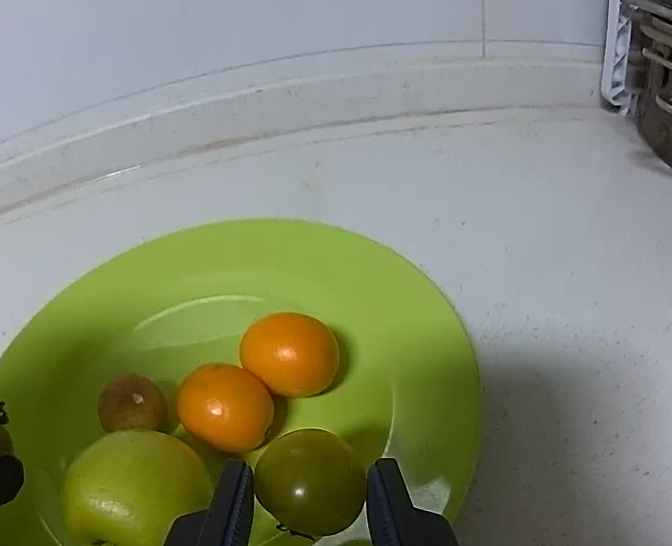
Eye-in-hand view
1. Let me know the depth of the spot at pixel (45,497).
Close to 153 mm.
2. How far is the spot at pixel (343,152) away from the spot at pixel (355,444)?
Approximately 248 mm.
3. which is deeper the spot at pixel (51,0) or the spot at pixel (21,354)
That would be the spot at pixel (51,0).
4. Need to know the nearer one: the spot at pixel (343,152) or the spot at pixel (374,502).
The spot at pixel (374,502), by the look of it.
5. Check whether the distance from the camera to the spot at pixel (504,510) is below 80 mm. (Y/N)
N
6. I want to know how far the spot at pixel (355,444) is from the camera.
Maybe 165 mm.
